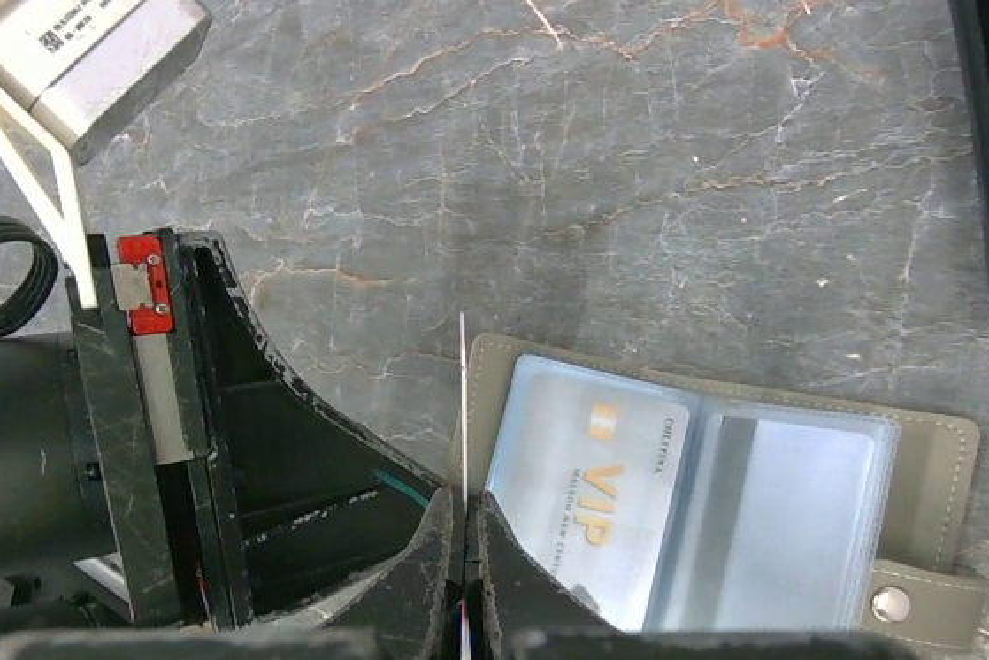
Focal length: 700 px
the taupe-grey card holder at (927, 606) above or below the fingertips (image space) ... Below.
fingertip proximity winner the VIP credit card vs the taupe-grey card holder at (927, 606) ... The VIP credit card.
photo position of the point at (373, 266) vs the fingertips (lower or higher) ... Higher.
